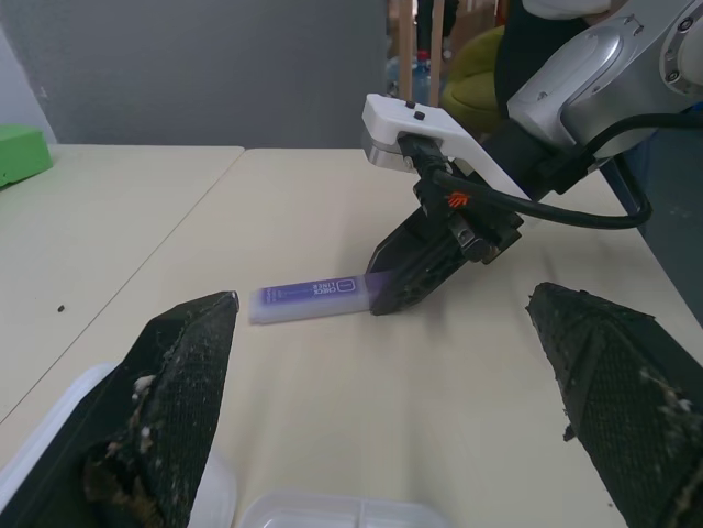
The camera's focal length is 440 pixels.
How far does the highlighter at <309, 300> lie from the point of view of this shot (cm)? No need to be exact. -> 29 centimeters
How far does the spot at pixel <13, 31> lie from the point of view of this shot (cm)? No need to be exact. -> 69 centimeters
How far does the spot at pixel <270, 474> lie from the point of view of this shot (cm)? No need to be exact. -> 20 centimeters
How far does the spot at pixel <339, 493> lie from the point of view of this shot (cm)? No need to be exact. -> 19 centimeters
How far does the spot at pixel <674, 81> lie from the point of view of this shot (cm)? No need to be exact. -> 20 centimeters
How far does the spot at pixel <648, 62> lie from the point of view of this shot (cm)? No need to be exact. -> 20 centimeters
